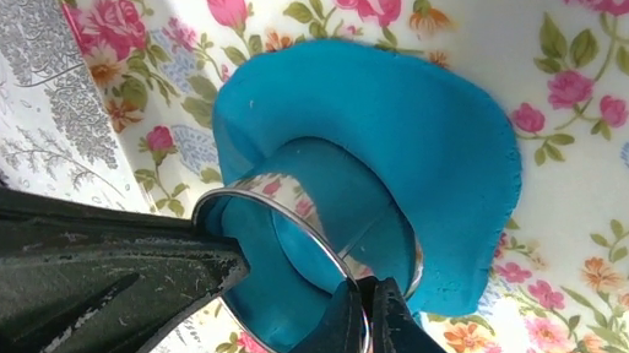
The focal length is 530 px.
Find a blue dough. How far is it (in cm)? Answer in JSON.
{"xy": [346, 93], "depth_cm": 14.2}
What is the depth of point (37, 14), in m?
0.218
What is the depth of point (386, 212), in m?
0.151
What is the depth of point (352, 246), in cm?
14.0
